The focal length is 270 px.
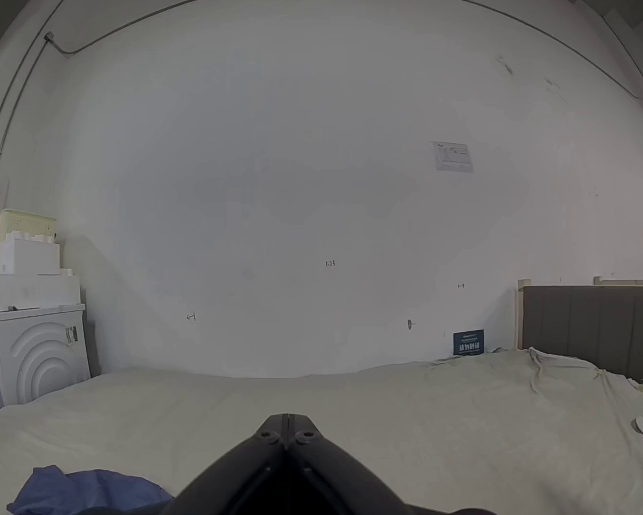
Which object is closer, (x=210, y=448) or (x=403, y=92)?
(x=210, y=448)

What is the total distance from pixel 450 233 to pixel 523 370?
68.5cm

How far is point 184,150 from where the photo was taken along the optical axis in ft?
4.03

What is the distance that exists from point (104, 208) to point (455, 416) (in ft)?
5.90

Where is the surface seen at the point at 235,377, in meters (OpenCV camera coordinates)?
(-0.384, 0.534, 1.102)

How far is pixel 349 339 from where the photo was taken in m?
1.14

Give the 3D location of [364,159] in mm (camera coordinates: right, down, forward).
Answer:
(205, -460, 1244)

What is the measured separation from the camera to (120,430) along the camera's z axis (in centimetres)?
47.3

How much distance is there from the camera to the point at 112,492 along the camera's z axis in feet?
0.82

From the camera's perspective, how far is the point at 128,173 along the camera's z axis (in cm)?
120.8

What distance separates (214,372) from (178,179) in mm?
956

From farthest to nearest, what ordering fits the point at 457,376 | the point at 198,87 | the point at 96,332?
the point at 198,87, the point at 96,332, the point at 457,376

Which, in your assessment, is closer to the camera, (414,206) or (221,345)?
(221,345)

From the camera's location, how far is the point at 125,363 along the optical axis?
108.9 centimetres

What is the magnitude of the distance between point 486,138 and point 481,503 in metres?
1.61

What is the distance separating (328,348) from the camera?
1.14 meters

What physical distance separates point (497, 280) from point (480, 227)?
0.893 ft

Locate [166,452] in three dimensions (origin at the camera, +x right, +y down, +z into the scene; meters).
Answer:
(-0.329, 0.416, 0.420)

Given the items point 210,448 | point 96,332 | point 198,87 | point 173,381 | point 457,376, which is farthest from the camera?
point 198,87

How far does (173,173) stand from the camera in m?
1.21

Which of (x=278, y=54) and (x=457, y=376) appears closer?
(x=457, y=376)

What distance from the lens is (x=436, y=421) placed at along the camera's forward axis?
56.6cm

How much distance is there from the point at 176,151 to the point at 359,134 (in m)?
0.92
